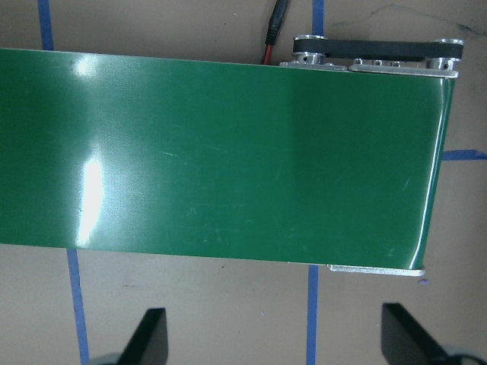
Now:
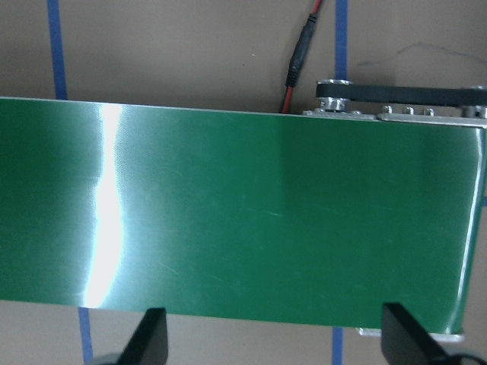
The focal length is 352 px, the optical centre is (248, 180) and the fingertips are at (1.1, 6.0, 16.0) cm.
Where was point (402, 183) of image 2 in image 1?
[371, 130]
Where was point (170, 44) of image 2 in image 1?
[154, 2]
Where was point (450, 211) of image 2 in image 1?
[414, 156]
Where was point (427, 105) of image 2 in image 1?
[395, 57]
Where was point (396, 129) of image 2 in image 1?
[366, 79]
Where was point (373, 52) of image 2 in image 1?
[348, 13]
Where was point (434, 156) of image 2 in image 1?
[400, 103]
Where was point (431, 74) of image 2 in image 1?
[402, 32]
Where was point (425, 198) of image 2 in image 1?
[392, 143]
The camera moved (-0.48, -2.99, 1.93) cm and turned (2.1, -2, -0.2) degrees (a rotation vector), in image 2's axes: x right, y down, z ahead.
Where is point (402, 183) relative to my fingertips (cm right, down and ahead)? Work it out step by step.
Same point in image 1: (371, 130)
Lens distortion: small
Corrected for the turn = (371, 130) rotated by (-2.1, 2, 0.2) degrees = (385, 143)
Parallax in y = 143 - 183 = -40 px
Pixels from centre = 143 - 180 = -37 px
Depth = (focal length * move down - pixels from centre * move ahead) / parallax = (352 * (-2.99) - (-37) * 1.93) / (-40) = (-1052.48 - (-71.41)) / (-40) = -981.07 / (-40) = 24.5 cm
Right of the camera = (x - centre x) * depth / focal length = (402 - 248) * 24.5 / 352 = 10.7 cm
Down from the camera = (y - centre y) * depth / focal length = (183 - 180) * 24.5 / 352 = 0.2 cm
From the fingertips = (right, down, depth) - fingertips = (10.7, 0.2, 24.5) - (1.1, 6.0, 16.0) = (9.6, -5.8, 8.5) cm
Between the fingers? no
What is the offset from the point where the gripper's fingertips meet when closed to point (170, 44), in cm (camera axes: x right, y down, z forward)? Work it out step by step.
Same point in image 1: (154, 2)
Lens distortion: small
Corrected for the turn = (154, 2) rotated by (-2.1, 2, 0.2) degrees = (169, 19)
Parallax in y = 19 - 44 = -25 px
Pixels from centre = 19 - 180 = -161 px
Depth = (focal length * move down - pixels from centre * move ahead) / parallax = (352 * (-2.99) - (-161) * 1.93) / (-25) = (-1052.48 - (-310.73)) / (-25) = -741.75 / (-25) = 29.7 cm
Right of the camera = (x - centre x) * depth / focal length = (170 - 248) * 29.7 / 352 = -6.6 cm
Down from the camera = (y - centre y) * depth / focal length = (44 - 180) * 29.7 / 352 = -11.5 cm
From the fingertips = (right, down, depth) - fingertips = (-6.6, -11.5, 29.7) - (1.1, 6.0, 16.0) = (-7.7, -17.5, 13.7) cm
Between the fingers? no
